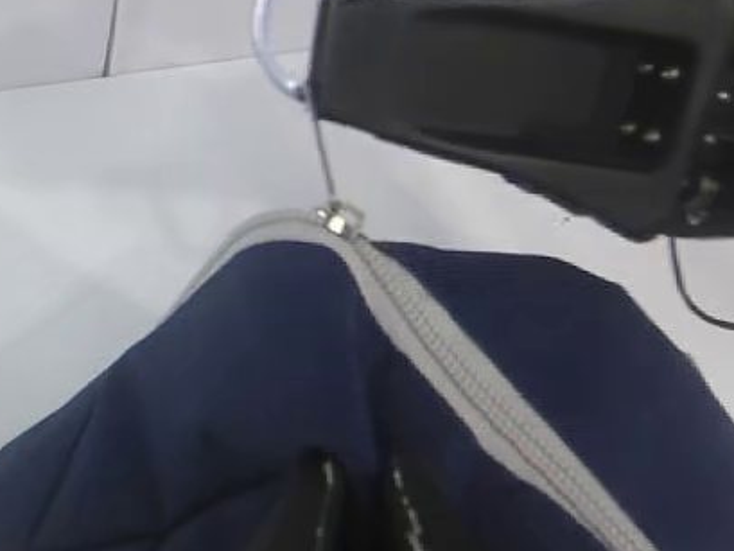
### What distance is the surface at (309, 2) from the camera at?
54.9cm

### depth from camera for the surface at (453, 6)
17.7cm

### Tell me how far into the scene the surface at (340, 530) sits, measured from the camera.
9.7cm

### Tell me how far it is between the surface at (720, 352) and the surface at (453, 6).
44.4cm

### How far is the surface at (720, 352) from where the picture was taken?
55.8cm

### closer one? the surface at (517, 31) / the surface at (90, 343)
the surface at (517, 31)

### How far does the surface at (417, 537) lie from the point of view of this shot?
9.4cm

